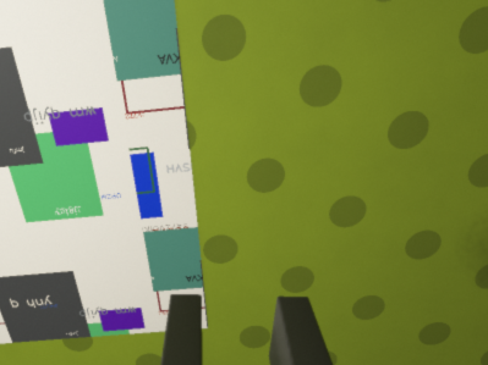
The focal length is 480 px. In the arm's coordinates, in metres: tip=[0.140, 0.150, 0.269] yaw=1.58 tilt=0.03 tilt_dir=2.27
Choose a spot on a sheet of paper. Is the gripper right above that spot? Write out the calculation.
Sheet of paper: at (12, 158)
Where the gripper would land: (203, 88)
Error right in the image ≈ -0.112 m
Error up in the image ≈ -0.042 m
Image right, in the arm's axes = (cos(yaw), sin(yaw)) = (cos(1.58), sin(1.58)) = (-0.009, 1.000)
Image up, in the arm's axes = (-sin(yaw), cos(yaw)) = (-1.000, -0.009)
Move = error right × image right + error up × image up = -0.112 × (-0.009, 1.000) + (-0.042) × (-1.000, -0.009) = (0.043, -0.112) m
Target = tip + move = (0.140, 0.150) + (0.043, -0.112) = (0.183, 0.038) m
Distance to move = √(0.043² + (-0.112)²) = 0.120 m
Lined up (within 0.02 m)? 0.120 ≥ 0.02, so no
